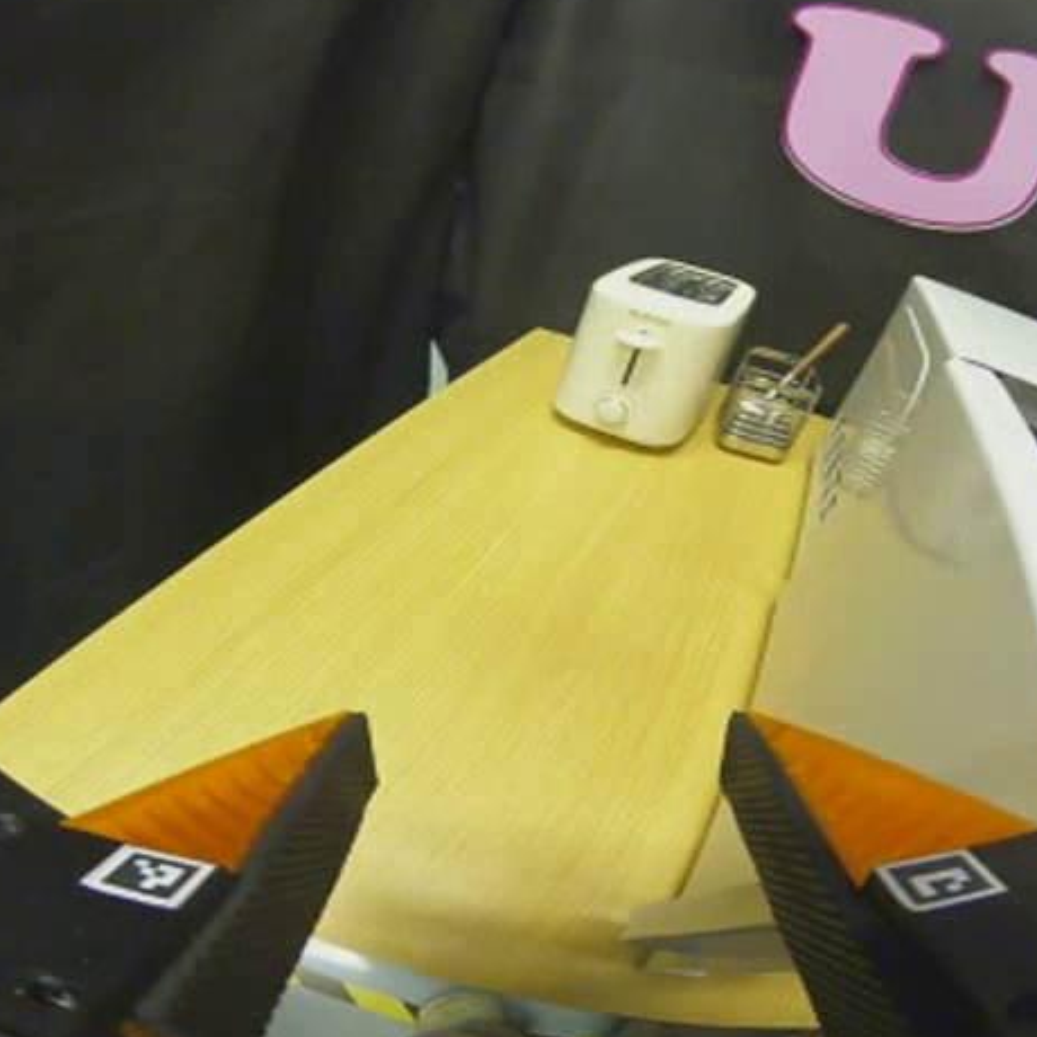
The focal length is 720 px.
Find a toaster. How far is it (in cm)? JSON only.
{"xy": [661, 321], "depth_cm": 55.8}
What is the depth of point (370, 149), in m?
0.600
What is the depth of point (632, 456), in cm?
62.5
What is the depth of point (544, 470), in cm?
57.6
